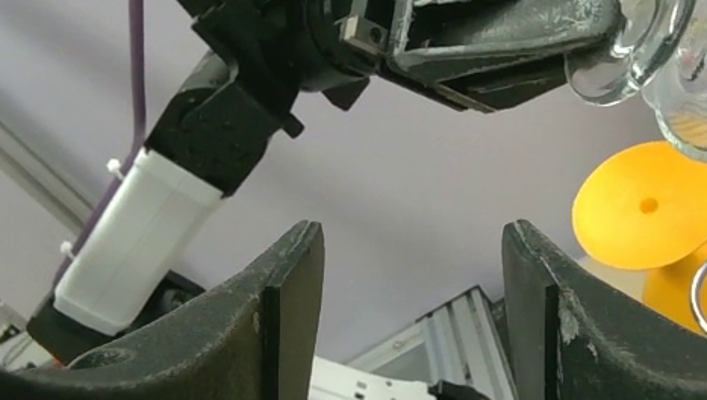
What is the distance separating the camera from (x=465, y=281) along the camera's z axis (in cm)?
85.7

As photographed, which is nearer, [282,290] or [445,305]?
[282,290]

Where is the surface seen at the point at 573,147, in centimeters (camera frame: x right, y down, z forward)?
(26.1, -6.2, 75.7)

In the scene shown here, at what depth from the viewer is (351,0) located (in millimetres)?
278

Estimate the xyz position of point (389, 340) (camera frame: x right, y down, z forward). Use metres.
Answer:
(0.052, 0.189, 0.902)

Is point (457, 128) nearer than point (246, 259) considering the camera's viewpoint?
Yes

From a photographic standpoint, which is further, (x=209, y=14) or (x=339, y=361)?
(x=339, y=361)

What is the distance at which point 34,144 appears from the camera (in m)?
0.74

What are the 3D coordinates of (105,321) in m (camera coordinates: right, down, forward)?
(-0.170, 0.084, 0.477)

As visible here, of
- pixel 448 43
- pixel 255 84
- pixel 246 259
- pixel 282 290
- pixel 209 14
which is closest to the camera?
pixel 282 290

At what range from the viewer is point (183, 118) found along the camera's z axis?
35.8cm

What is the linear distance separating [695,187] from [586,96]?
141mm

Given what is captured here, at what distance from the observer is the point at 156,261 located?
17.28 inches

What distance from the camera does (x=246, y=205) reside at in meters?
0.79

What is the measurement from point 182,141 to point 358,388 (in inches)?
10.91

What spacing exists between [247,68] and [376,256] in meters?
0.52

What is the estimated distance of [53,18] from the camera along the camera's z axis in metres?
0.67

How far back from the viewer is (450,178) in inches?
30.53

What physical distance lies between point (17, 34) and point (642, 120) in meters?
0.68

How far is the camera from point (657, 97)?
0.671ft

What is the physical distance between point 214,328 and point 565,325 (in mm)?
47

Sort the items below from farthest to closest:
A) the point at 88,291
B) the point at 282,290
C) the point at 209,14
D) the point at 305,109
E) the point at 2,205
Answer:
the point at 2,205 → the point at 305,109 → the point at 88,291 → the point at 209,14 → the point at 282,290
